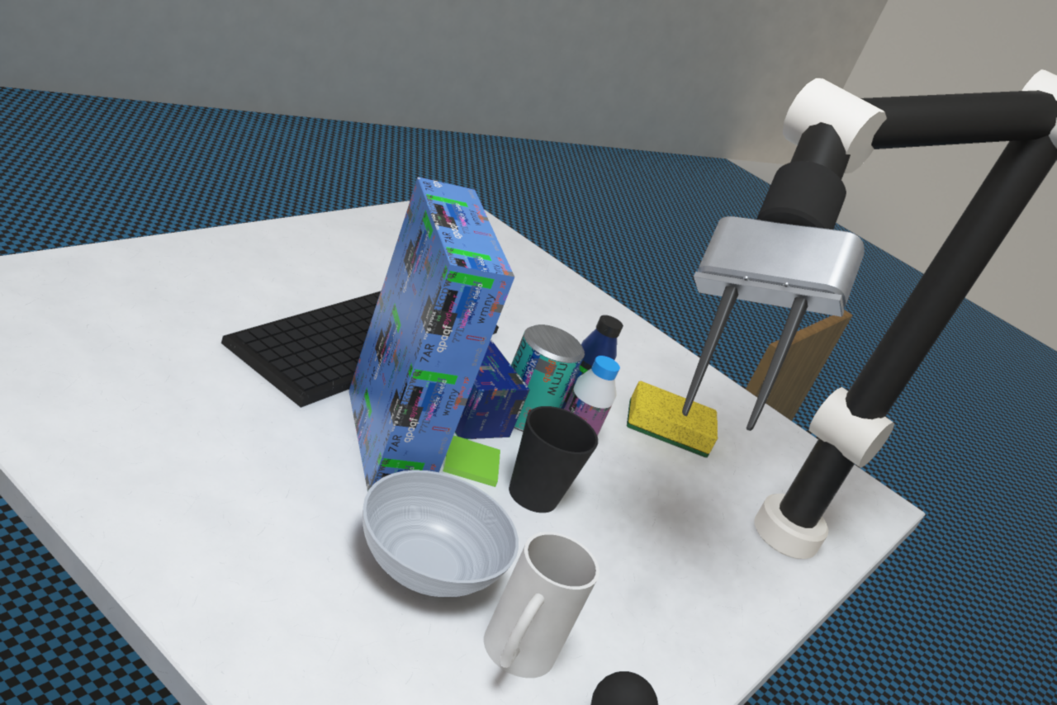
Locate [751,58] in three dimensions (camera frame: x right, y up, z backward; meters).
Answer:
(1.147, 1.511, -5.496)

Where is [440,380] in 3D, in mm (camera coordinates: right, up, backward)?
(-82, -27, -996)

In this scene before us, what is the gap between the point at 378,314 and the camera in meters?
1.124

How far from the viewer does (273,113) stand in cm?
417.0

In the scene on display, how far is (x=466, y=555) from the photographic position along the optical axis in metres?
1.021

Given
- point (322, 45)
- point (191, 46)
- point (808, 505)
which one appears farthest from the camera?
point (322, 45)

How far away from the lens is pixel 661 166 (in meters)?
5.335

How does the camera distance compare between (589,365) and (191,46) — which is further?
(191,46)

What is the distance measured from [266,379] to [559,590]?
0.449 m

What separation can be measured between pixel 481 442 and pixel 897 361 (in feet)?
1.494

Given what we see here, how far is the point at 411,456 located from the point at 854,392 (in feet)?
1.576

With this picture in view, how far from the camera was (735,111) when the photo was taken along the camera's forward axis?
567.4 cm

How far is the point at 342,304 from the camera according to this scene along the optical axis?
4.335 feet

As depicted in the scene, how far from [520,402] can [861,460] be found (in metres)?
0.374

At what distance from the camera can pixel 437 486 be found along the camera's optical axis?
104.0cm

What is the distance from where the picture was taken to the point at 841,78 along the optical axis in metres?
6.004

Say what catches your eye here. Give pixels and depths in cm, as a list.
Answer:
- sponge (669,421): 132.3 cm
- box (428,331): 96.2 cm

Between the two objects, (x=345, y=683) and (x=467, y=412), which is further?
(x=467, y=412)
